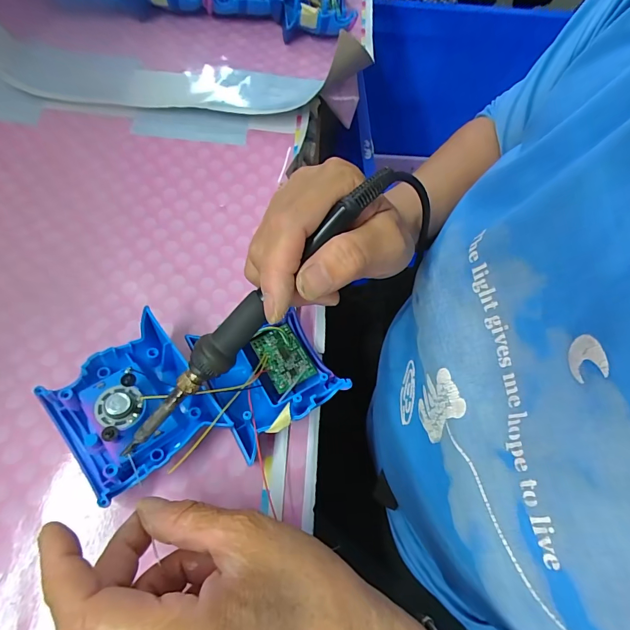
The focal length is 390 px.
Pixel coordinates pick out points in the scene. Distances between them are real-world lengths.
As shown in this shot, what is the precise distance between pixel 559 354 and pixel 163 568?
222 mm

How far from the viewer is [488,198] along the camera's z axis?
24.9 cm

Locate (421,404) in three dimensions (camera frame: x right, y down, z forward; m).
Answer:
(0.080, 0.067, 0.289)

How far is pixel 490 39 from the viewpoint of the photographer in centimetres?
77.3

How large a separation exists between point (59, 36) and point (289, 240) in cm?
44.7

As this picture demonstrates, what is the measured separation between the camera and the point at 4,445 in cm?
24.7

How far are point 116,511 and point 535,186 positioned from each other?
308mm

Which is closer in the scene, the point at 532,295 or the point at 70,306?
the point at 532,295

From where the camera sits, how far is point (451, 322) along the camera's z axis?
0.247 meters

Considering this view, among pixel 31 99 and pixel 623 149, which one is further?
pixel 31 99

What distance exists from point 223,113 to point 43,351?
0.845 ft

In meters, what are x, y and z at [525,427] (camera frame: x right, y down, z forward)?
(0.106, 0.057, 0.195)

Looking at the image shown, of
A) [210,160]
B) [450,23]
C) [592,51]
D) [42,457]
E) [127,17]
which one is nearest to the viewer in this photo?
[592,51]

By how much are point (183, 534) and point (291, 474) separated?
8.8 centimetres

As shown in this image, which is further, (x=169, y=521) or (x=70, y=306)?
(x=70, y=306)

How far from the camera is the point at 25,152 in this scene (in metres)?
0.595

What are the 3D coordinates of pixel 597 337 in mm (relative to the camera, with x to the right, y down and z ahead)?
(125, 10, 171)

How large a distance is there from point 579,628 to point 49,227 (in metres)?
0.651

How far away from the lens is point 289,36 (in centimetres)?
42.4

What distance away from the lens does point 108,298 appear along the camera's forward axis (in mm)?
299

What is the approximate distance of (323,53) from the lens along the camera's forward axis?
44.3 centimetres

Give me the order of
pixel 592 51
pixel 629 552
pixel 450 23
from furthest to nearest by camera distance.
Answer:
pixel 450 23
pixel 592 51
pixel 629 552

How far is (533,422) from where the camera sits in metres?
0.194
